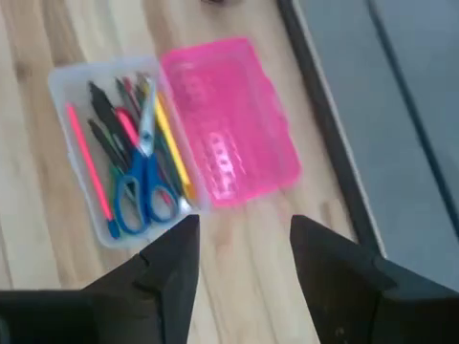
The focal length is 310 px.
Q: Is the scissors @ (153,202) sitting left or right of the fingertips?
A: Left
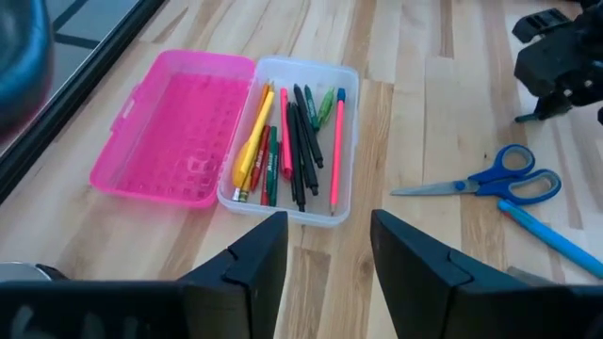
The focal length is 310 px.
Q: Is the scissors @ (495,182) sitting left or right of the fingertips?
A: Right
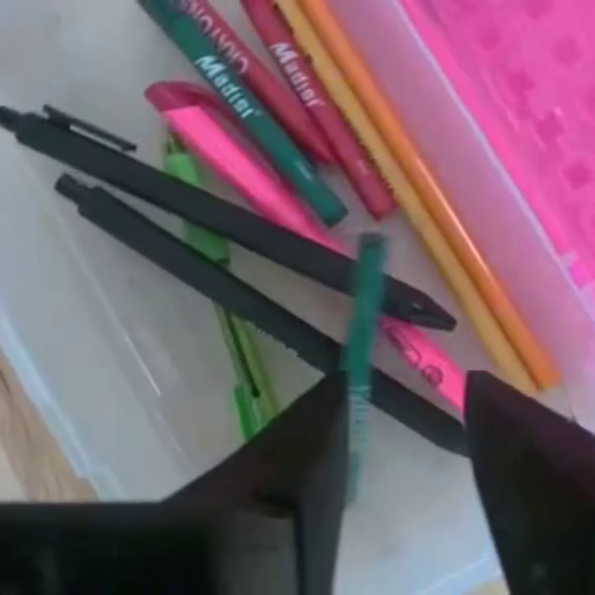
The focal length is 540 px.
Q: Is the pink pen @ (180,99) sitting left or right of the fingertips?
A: Left
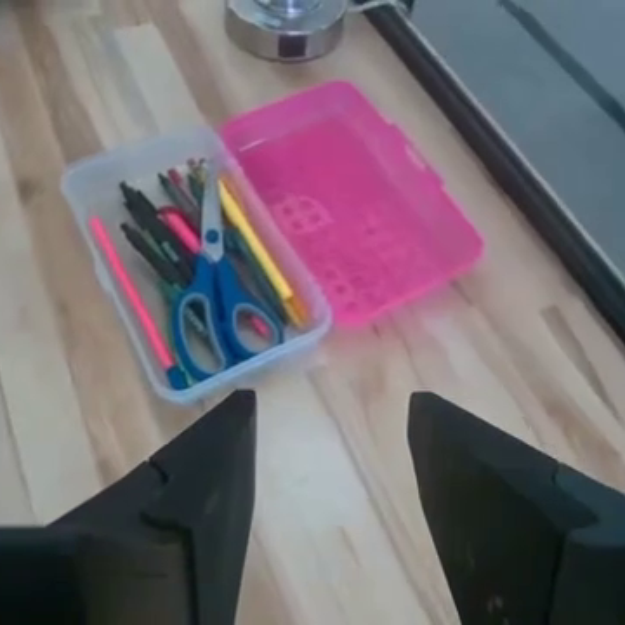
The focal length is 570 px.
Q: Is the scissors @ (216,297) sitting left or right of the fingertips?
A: Left
